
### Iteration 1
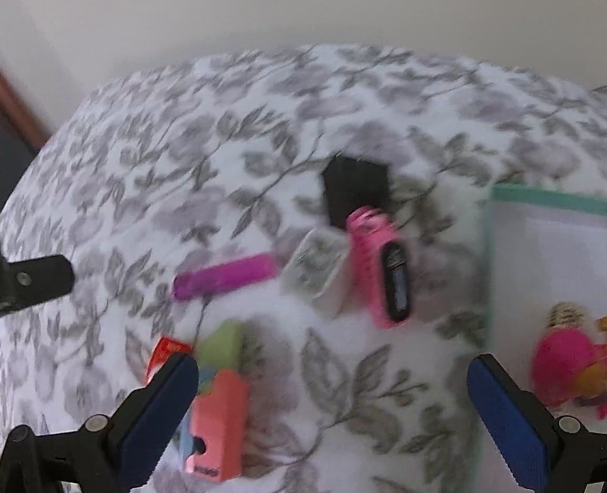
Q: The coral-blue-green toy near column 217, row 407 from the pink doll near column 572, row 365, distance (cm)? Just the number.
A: 19.1
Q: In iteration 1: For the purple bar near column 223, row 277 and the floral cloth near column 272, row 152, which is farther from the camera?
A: floral cloth

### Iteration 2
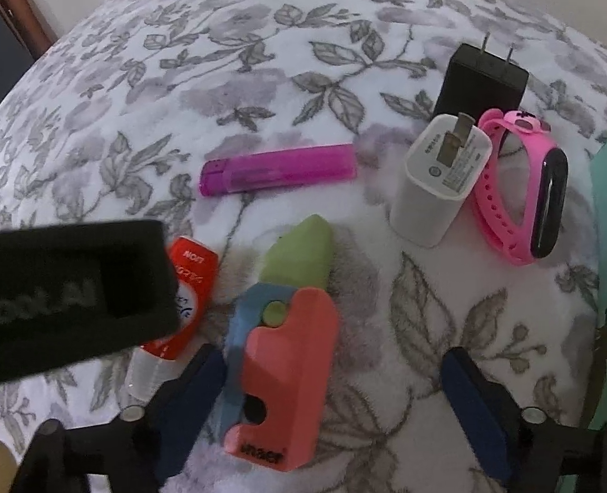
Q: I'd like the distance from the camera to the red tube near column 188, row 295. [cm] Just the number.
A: 13.2
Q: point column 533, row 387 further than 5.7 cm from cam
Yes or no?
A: yes
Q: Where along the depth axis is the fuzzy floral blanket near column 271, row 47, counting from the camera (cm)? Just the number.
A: 22.0
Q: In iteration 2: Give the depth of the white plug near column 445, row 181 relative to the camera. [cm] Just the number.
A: 10.6
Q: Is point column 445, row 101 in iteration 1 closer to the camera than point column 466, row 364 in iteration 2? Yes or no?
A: no
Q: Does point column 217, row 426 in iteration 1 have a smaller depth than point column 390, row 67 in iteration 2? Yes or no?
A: yes
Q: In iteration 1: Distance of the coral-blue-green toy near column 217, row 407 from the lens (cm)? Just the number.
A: 16.9
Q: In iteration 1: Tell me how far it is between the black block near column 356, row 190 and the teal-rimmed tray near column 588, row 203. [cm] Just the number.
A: 17.1
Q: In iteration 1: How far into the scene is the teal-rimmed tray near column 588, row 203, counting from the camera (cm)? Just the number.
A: 16.3
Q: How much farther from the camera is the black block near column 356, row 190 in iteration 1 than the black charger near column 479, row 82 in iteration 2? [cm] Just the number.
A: 6.8
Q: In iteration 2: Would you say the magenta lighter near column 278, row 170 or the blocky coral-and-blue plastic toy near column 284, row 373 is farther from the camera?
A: magenta lighter
